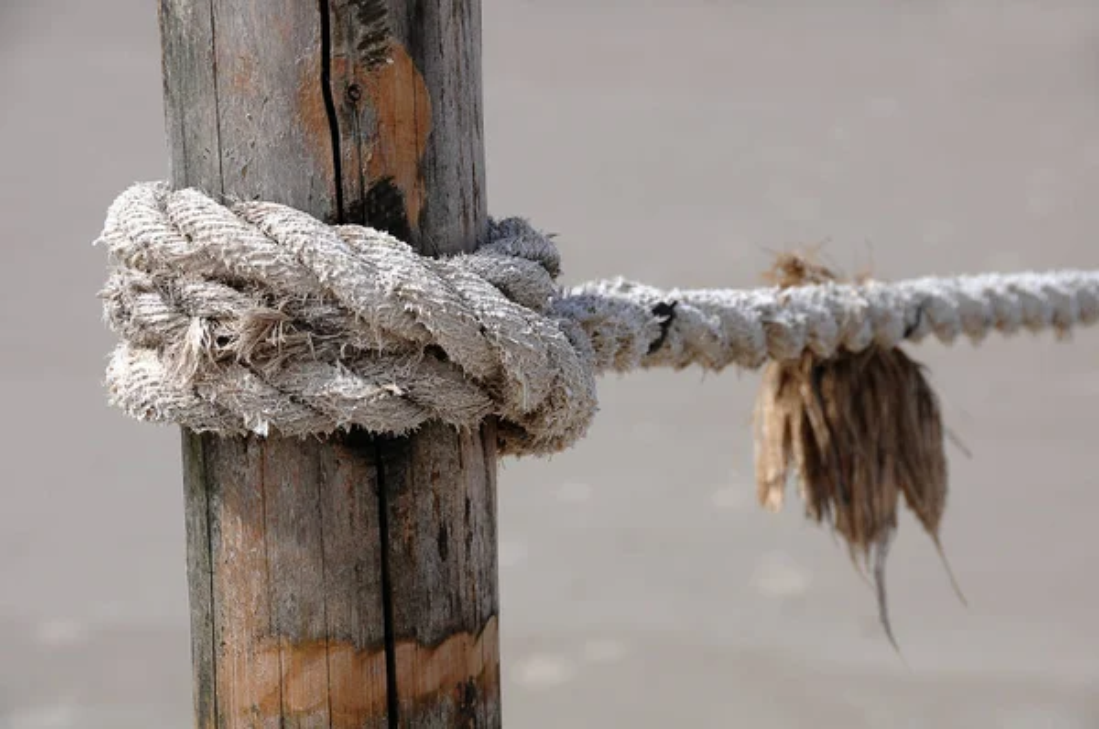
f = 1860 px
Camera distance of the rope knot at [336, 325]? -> 72 cm
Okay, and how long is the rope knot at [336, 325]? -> 19 cm
